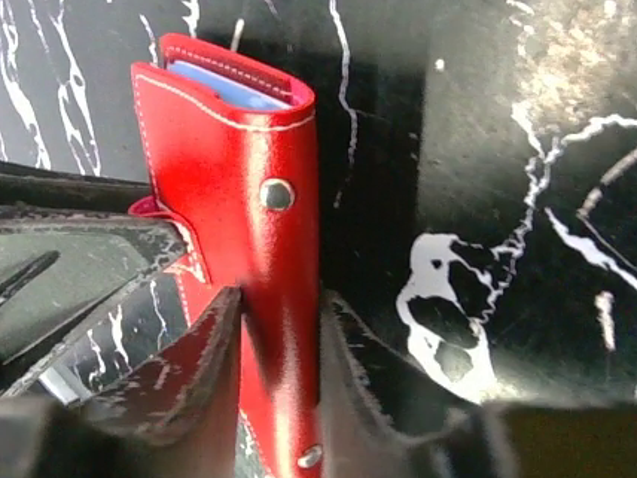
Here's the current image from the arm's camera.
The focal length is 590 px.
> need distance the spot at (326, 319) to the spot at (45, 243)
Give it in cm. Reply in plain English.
Roughly 8.0 cm in a straight line.
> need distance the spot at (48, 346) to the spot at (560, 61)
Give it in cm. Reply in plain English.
Roughly 14.8 cm in a straight line.
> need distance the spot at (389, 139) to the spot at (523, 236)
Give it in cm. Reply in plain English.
Roughly 3.3 cm in a straight line.
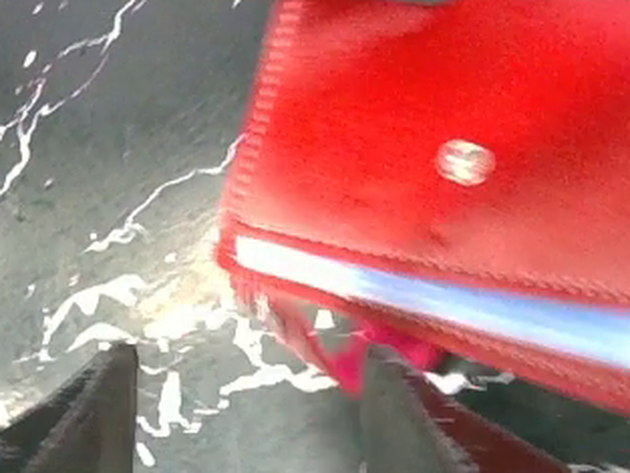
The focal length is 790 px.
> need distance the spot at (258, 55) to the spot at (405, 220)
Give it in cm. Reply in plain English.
Roughly 6.4 cm in a straight line.
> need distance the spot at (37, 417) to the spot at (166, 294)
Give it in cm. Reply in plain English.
Roughly 10.7 cm in a straight line.
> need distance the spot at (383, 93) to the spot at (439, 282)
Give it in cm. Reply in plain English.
Roughly 4.4 cm in a straight line.
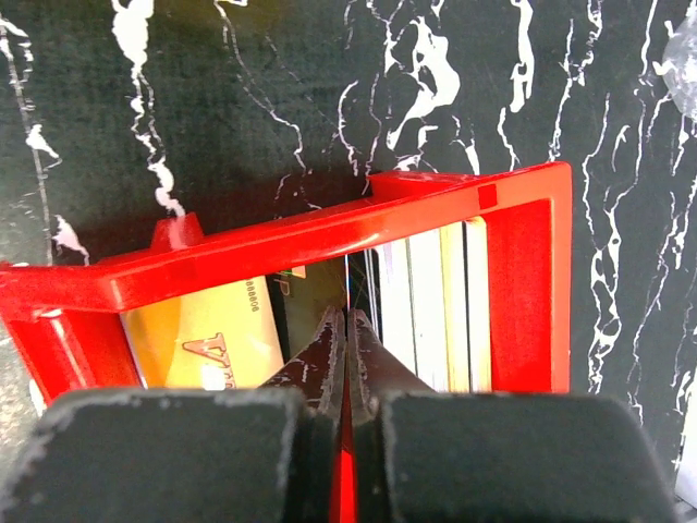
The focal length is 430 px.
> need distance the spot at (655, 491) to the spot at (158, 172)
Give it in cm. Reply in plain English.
Roughly 17.3 cm in a straight line.
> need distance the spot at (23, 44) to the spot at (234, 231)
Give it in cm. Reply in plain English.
Roughly 9.2 cm in a straight line.
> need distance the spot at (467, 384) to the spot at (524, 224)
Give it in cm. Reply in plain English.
Roughly 6.9 cm in a straight line.
